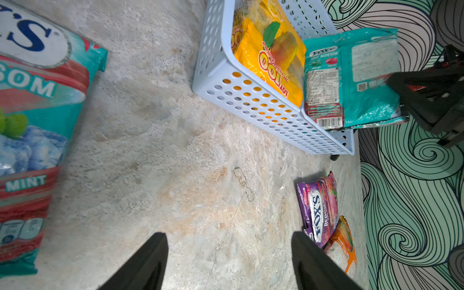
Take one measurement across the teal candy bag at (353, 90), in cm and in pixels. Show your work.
Physical size: about 17.1 cm
Edge pixels: (347, 31), (357, 127)
Size in pixels = sqrt((357 - 347)^2 + (127 - 31)^2) = 97 px
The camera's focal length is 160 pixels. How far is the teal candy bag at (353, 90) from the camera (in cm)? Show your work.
Distance = focal length * physical size / size in pixels = 160 * 17.1 / 97 = 28.2 cm
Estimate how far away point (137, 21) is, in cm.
16.9
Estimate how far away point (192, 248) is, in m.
0.177
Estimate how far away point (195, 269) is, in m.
0.176
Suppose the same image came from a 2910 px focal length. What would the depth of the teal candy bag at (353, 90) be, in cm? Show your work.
Distance = focal length * physical size / size in pixels = 2910 * 17.1 / 97 = 513.0 cm
